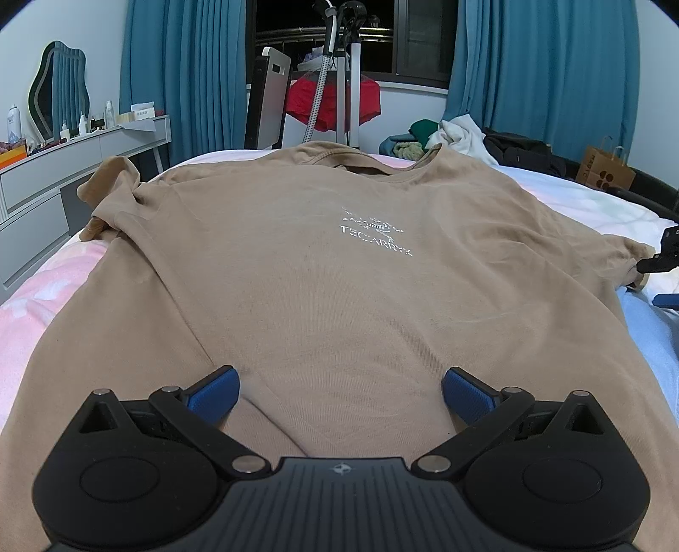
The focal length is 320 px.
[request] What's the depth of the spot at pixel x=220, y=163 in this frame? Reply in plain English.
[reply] I'd say 14.7 in.
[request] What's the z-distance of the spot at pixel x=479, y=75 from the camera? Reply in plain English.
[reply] About 46.7 in.
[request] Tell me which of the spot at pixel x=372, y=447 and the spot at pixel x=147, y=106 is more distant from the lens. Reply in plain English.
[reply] That would be the spot at pixel x=147, y=106.
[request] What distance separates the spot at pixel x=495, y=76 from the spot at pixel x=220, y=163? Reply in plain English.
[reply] Roughly 61.7 in.
